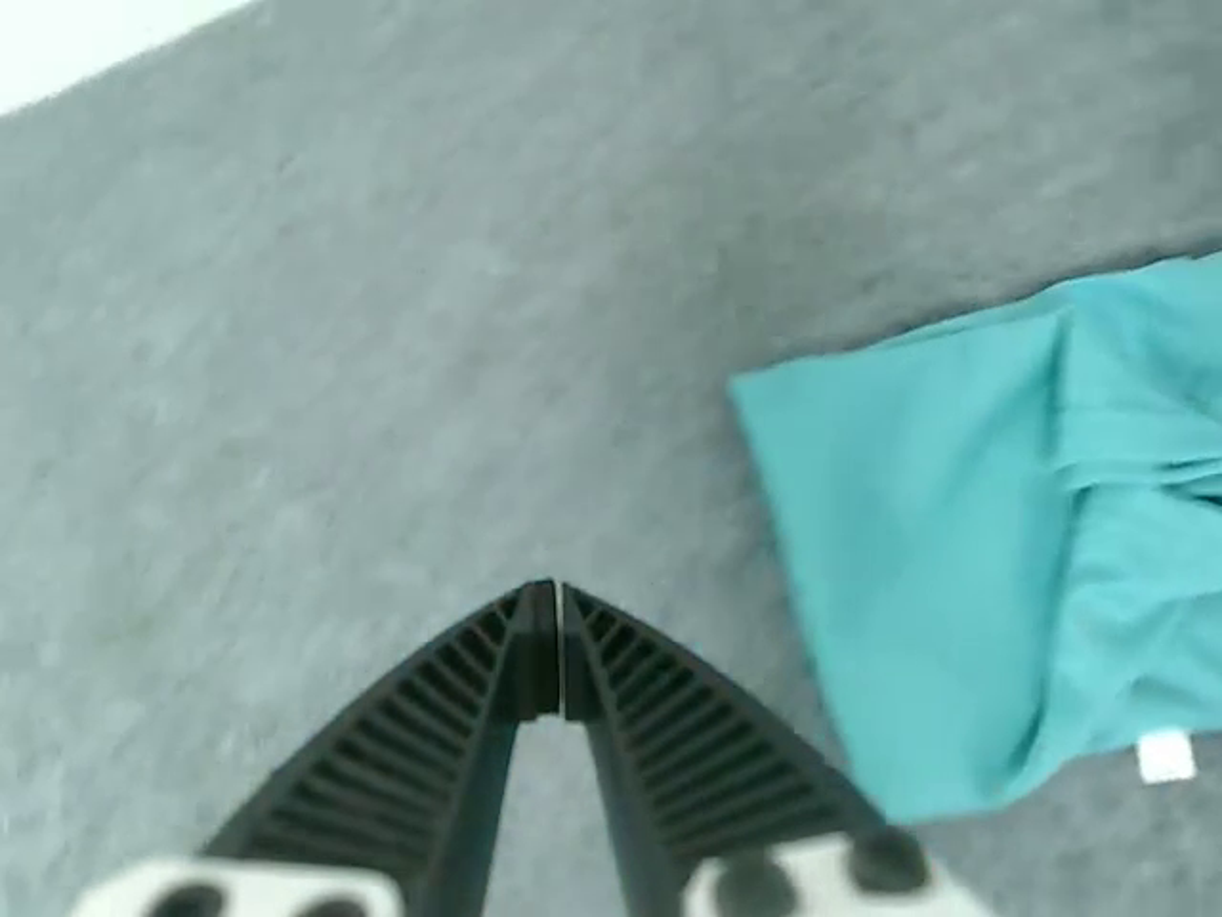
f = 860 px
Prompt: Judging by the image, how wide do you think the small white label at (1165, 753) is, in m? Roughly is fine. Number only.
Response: 0.02

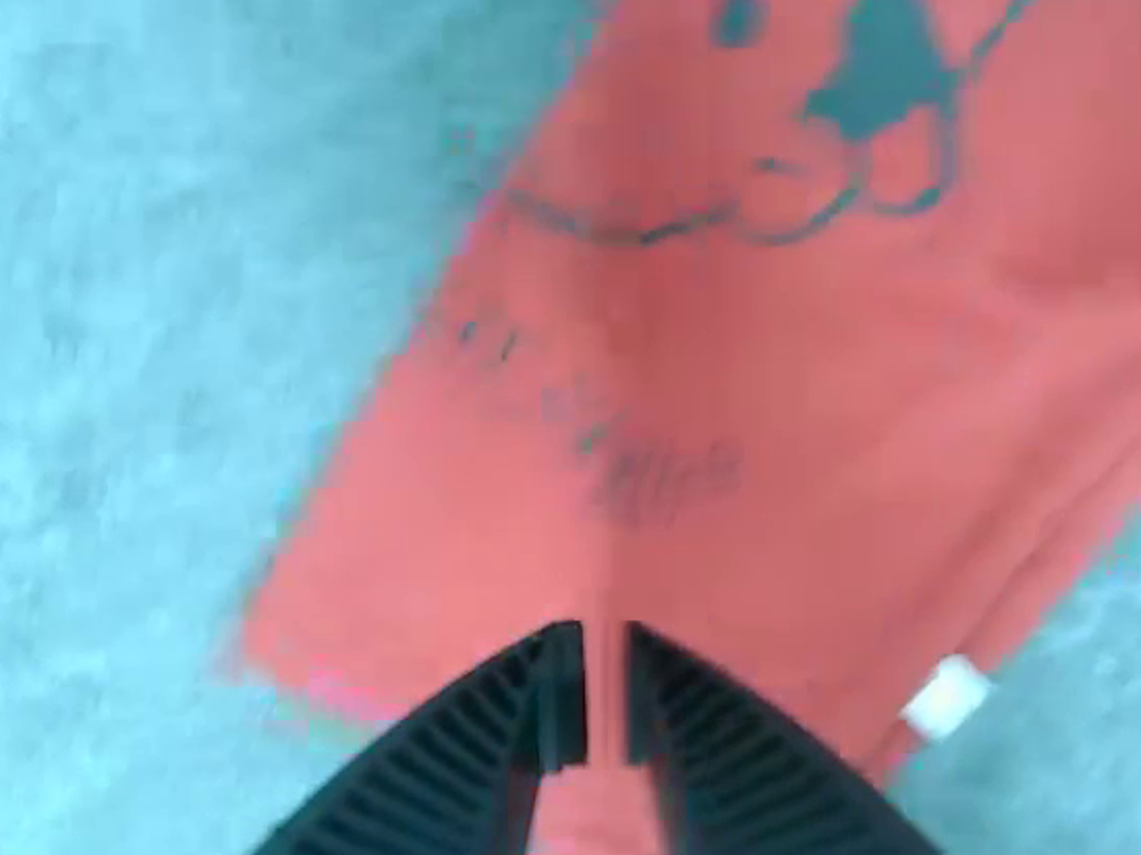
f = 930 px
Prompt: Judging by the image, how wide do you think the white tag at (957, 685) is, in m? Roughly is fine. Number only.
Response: 0.01

